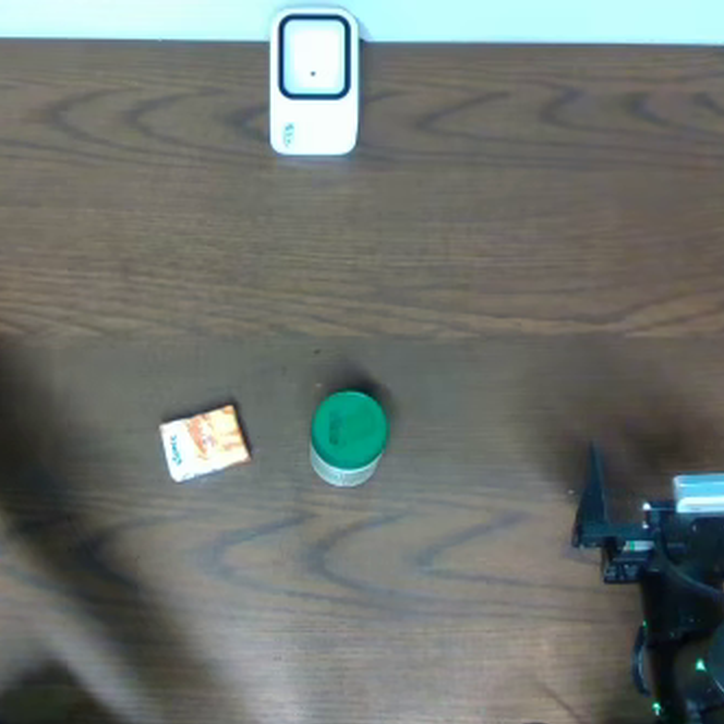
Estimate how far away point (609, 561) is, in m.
0.703
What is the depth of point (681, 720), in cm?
65.9
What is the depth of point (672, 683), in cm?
66.7
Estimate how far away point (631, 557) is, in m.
0.696
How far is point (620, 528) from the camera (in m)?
0.704
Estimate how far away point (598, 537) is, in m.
0.720
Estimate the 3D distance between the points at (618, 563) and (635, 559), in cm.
1.5
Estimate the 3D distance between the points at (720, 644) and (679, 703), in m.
0.082
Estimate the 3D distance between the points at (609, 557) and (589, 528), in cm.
2.3
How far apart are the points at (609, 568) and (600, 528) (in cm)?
3.3
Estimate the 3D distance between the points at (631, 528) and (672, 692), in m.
0.112
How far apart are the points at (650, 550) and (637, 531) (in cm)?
1.6
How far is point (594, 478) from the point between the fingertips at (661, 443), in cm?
6.7
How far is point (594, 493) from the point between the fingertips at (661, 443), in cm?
7.7
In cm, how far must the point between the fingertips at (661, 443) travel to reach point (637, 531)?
9.1
